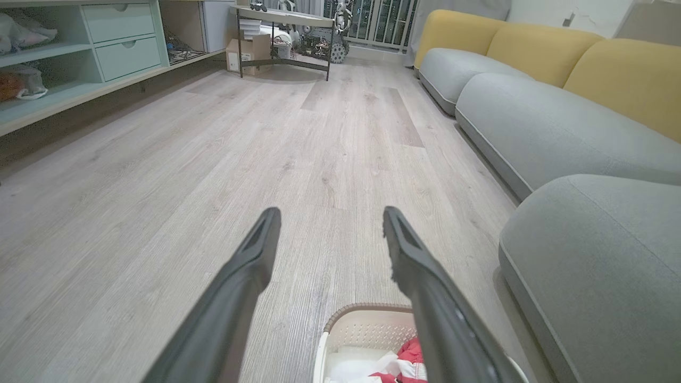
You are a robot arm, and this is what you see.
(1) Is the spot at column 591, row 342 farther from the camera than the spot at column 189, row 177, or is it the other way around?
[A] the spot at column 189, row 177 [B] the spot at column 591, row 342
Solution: [A] the spot at column 189, row 177
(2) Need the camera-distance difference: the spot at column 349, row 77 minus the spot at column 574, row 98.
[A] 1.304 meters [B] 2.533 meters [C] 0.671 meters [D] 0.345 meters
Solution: [A] 1.304 meters
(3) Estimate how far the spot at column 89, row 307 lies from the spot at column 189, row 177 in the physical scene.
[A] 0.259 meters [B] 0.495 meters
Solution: [B] 0.495 meters
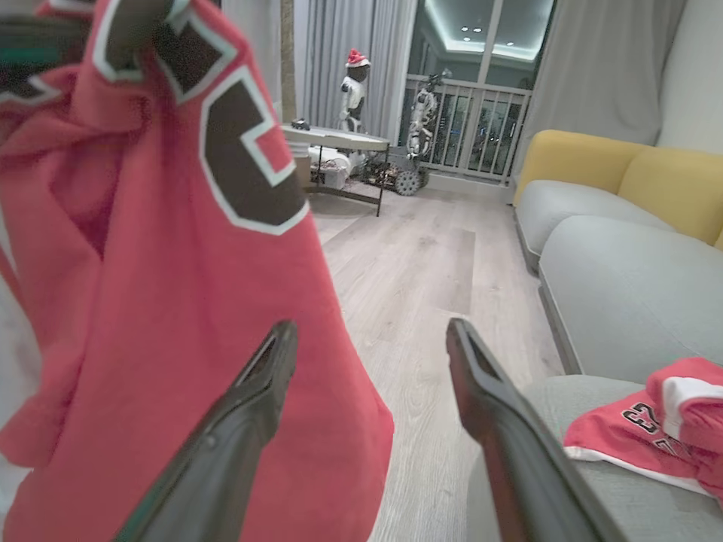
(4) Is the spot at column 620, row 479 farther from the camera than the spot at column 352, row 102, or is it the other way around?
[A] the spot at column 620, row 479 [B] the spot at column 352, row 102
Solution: [B] the spot at column 352, row 102
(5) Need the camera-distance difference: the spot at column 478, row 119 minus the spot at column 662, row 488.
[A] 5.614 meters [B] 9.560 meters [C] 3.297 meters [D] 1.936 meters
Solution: [C] 3.297 meters
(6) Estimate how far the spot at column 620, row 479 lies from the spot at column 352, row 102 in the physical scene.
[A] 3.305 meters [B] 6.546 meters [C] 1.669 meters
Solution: [A] 3.305 meters
